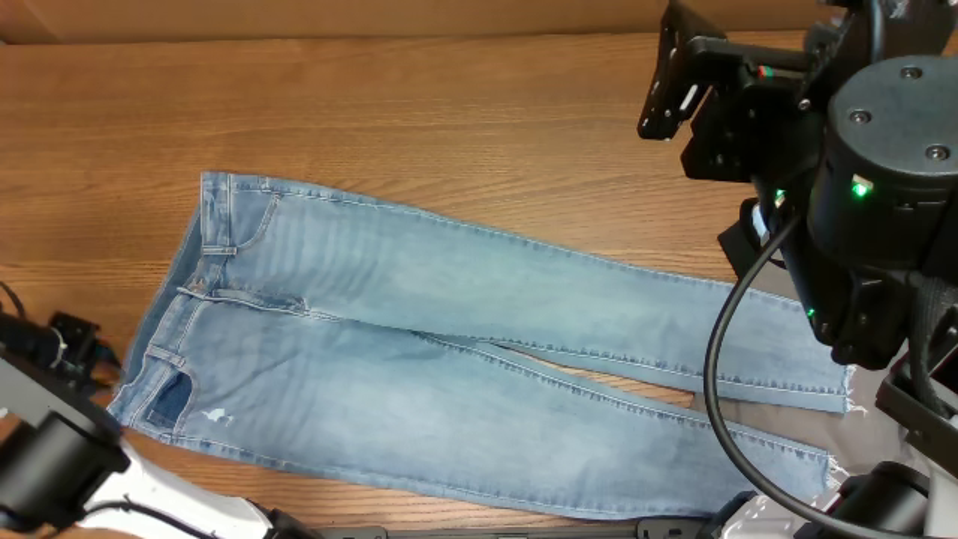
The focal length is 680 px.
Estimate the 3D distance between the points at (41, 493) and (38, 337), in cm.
30.5
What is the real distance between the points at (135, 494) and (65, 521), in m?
0.052
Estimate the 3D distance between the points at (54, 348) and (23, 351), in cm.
3.9
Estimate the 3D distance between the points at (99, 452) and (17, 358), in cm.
9.0
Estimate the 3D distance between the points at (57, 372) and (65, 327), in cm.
6.1
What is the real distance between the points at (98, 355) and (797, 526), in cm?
74.2
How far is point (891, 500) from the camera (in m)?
0.451
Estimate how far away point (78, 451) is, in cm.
49.2
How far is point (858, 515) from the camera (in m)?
0.454
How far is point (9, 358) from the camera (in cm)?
48.0
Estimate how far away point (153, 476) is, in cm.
56.6
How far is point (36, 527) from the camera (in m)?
0.492
